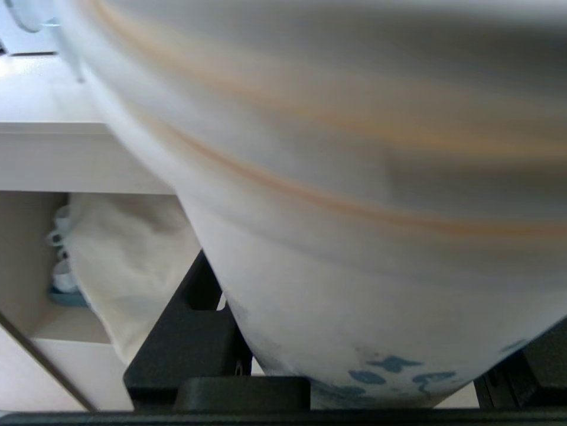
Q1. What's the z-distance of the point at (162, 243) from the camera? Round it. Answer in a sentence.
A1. In this image, the depth of the point at (162, 243) is roughly 76 cm.

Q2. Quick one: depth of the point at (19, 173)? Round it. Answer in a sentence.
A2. The range from the camera to the point at (19, 173) is 53 cm.

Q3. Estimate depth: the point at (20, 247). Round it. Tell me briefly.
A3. The camera depth at the point at (20, 247) is 83 cm.

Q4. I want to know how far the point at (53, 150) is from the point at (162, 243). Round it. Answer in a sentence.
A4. The point at (162, 243) lies at a distance from the point at (53, 150) of about 31 cm.

